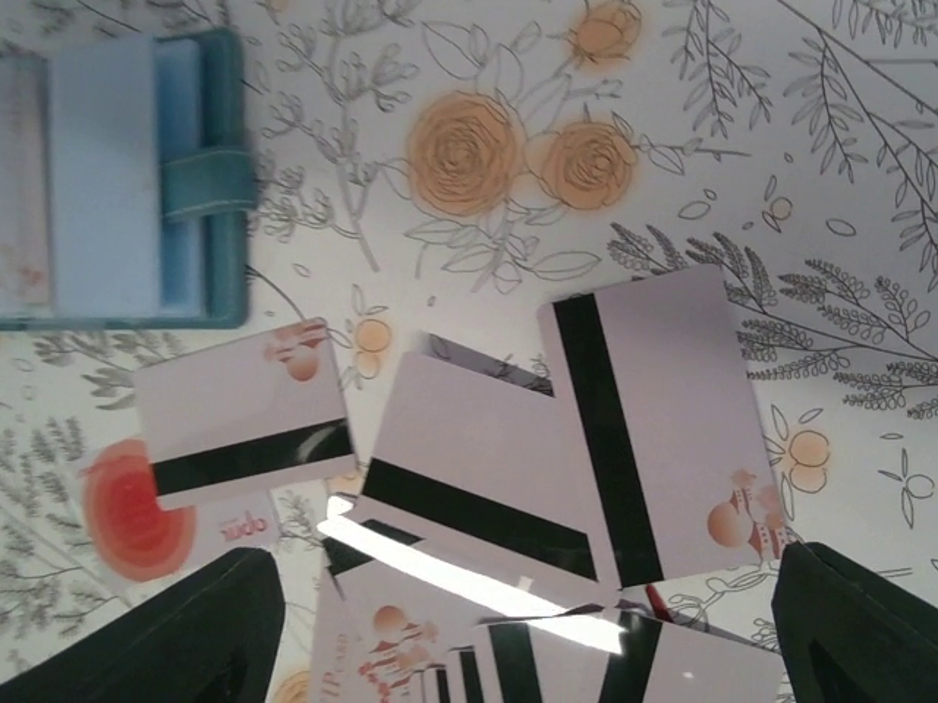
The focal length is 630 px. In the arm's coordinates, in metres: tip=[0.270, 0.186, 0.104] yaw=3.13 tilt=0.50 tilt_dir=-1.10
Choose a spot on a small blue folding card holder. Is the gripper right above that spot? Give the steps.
Small blue folding card holder: pixel (76, 182)
Spot straight below the gripper: (615, 470)
Gap right in the image ≈ -0.189 m
Gap up in the image ≈ 0.097 m
Image right, in the arm's axes = (cos(yaw), sin(yaw)) = (cos(3.13), sin(3.13)) = (-1.000, 0.012)
Image up, in the arm's axes = (-sin(yaw), cos(yaw)) = (-0.012, -1.000)
Move = gap right × image right + gap up × image up = -0.189 × (-1.000, 0.012) + 0.097 × (-0.012, -1.000) = (0.188, -0.099) m
Target = tip + move = (0.270, 0.186) + (0.188, -0.099) = (0.458, 0.087) m
Distance to move = √(0.188² + (-0.099)²) = 0.212 m
Lined up (within 0.02 m)? 0.212 ≥ 0.02, so no
